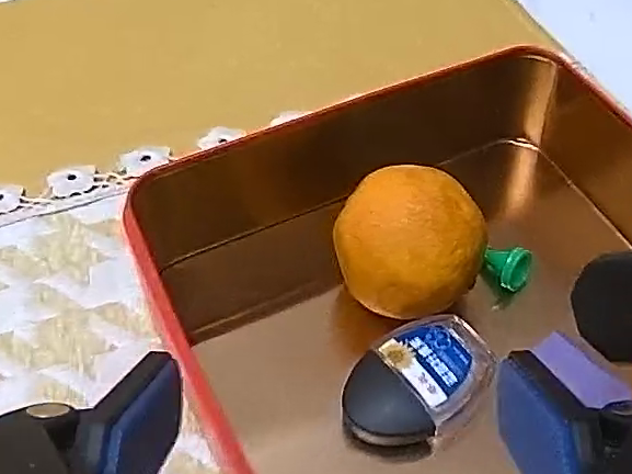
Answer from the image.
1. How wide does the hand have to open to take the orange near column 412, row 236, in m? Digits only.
0.051
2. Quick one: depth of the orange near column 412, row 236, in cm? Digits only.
26.7
